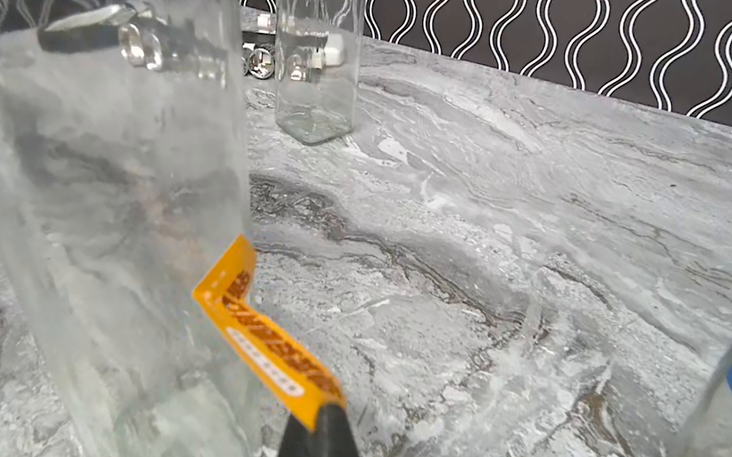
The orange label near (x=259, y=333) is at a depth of 11.8 centimetres.
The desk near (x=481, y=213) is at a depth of 35.8 centimetres.
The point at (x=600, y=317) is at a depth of 29.9 centimetres.
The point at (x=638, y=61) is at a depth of 54.6 centimetres.
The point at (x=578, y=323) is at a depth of 29.3 centimetres.
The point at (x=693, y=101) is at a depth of 54.5 centimetres.
